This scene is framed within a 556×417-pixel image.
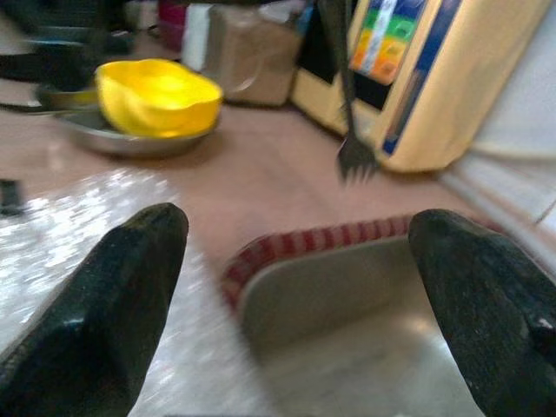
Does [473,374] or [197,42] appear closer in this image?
[473,374]

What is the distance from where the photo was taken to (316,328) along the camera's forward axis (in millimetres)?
338

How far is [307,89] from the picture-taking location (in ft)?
1.54

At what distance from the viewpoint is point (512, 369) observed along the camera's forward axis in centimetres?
6.0

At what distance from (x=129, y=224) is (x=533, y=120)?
0.47m

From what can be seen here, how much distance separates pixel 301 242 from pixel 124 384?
0.20 meters

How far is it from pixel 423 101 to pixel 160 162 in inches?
10.02

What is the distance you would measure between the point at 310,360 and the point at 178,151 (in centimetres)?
23.6

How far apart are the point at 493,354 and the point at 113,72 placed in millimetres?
346

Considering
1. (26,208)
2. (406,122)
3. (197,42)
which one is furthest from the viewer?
(197,42)

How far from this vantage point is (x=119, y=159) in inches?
11.51

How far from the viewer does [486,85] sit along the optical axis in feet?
1.19

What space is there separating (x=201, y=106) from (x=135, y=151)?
67 mm

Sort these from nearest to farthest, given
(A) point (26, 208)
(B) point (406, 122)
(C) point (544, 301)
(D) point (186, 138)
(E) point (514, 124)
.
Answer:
(C) point (544, 301), (A) point (26, 208), (D) point (186, 138), (B) point (406, 122), (E) point (514, 124)

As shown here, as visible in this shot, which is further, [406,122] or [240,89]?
[240,89]

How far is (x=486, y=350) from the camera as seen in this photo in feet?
0.22

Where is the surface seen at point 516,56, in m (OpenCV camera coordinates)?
(0.258, -0.155, 0.367)

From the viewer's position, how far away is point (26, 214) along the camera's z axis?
0.592ft

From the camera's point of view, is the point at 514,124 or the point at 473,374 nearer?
the point at 473,374

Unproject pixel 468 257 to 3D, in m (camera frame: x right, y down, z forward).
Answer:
(0.040, 0.011, 0.071)

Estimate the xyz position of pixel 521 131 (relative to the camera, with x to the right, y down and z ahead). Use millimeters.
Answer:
(290, -83, 403)

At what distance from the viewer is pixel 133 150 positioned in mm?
286

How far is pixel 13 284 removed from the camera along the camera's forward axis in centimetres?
13.7
